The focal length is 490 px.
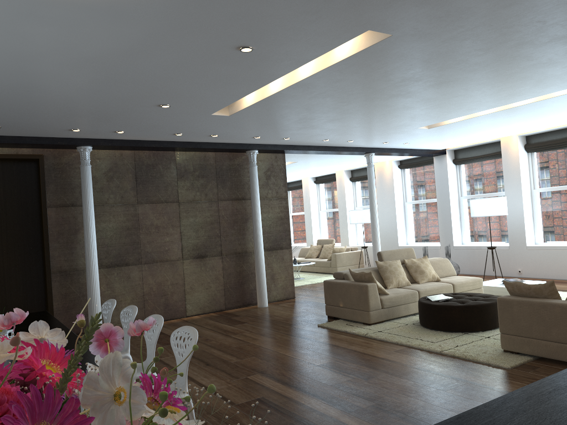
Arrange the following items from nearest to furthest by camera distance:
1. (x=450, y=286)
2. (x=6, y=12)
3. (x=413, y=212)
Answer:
(x=6, y=12)
(x=450, y=286)
(x=413, y=212)

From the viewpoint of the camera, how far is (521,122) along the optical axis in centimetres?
873

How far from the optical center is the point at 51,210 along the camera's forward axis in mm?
7454

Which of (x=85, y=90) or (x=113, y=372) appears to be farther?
(x=85, y=90)

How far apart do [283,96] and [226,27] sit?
212cm

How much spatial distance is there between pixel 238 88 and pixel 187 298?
14.7 ft

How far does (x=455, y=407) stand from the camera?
149 inches

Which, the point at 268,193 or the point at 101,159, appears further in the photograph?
the point at 268,193

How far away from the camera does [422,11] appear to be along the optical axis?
3616 mm

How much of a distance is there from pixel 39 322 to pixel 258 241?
848 centimetres

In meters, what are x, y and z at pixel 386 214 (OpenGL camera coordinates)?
(2.85, -0.07, -13.64)

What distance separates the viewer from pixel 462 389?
13.6ft

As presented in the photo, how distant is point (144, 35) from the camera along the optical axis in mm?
3689

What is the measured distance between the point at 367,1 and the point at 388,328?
174 inches

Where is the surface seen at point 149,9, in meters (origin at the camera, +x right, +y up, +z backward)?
(-0.89, 1.35, -3.27)

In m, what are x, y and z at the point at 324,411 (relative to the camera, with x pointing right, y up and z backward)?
(0.32, -1.58, -3.88)

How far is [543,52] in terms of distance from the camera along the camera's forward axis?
15.8 ft

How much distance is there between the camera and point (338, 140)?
9.30 m

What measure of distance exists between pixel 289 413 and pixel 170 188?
17.7 ft

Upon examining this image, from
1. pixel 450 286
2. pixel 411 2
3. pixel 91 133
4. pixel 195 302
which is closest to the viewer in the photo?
pixel 411 2

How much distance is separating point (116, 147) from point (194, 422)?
7833 mm

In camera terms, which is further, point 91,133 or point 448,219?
point 448,219

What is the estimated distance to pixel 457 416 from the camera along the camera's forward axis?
1.38 m
